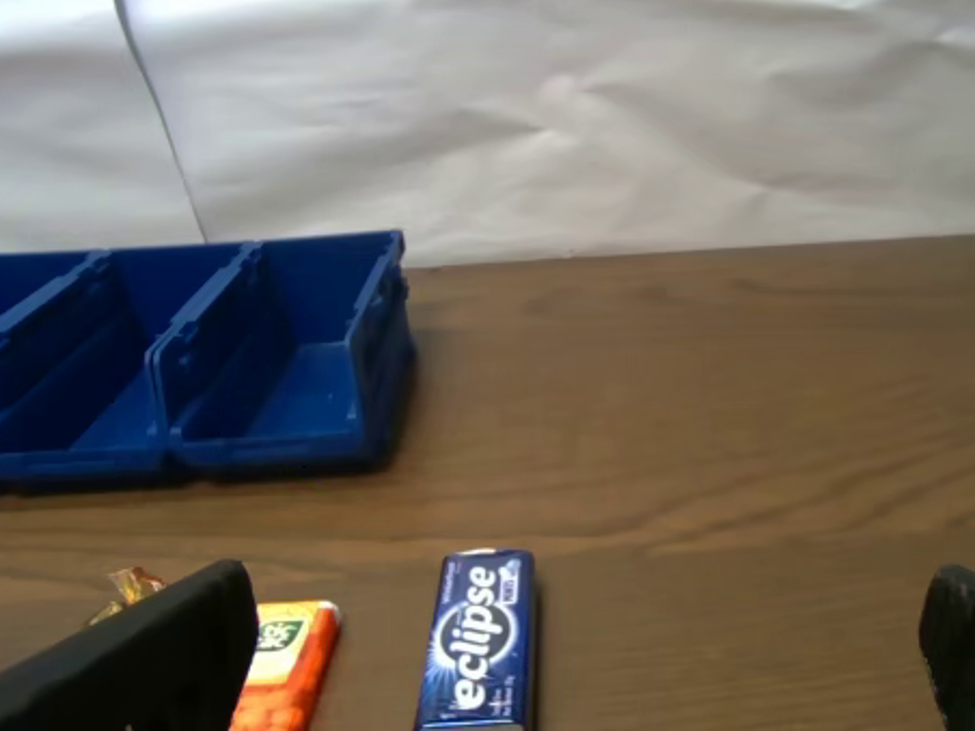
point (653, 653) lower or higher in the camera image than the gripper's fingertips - lower
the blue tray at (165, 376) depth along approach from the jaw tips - 23 cm
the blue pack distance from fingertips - 18 cm
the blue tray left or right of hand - left
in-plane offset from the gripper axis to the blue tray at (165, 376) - 22 cm to the left, 10 cm down
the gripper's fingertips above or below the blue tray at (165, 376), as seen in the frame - below
